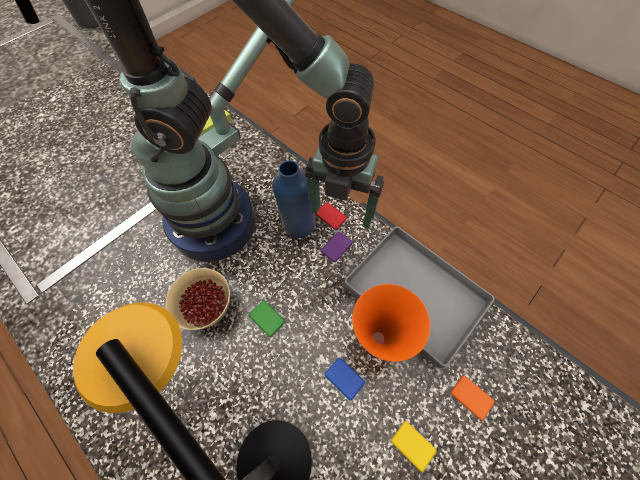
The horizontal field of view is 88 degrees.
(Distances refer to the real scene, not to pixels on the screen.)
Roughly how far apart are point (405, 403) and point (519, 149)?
6.530 ft

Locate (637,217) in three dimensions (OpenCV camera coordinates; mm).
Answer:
(1706, -121, 1777)

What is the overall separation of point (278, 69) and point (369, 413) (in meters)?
2.409

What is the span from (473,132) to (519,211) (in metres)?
0.598

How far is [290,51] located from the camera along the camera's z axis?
0.302m

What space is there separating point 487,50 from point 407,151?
3.924 ft

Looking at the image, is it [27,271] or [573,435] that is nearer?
[573,435]

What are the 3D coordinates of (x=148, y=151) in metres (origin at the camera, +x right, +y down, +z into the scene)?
(-0.233, -0.120, 0.449)

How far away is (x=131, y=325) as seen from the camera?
1.150ft

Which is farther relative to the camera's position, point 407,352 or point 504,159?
point 504,159

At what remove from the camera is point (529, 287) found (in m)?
1.606

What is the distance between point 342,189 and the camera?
42.7cm

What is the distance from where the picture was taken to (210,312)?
0.596m

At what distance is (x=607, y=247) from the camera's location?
1698 millimetres

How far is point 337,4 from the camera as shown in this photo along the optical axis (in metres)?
2.746

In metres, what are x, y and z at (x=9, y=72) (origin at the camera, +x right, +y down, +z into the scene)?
(-0.876, -0.473, 0.933)

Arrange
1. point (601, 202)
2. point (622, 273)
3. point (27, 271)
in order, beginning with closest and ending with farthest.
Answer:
point (27, 271) → point (622, 273) → point (601, 202)

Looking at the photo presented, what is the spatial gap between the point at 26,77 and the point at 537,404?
1.427 m

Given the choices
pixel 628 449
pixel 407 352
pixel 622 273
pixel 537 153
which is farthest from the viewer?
pixel 537 153

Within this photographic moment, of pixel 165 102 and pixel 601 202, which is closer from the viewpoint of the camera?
pixel 165 102

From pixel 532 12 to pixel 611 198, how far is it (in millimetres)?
1454

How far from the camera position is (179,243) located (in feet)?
2.051

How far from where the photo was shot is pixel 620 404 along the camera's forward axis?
1.747 feet
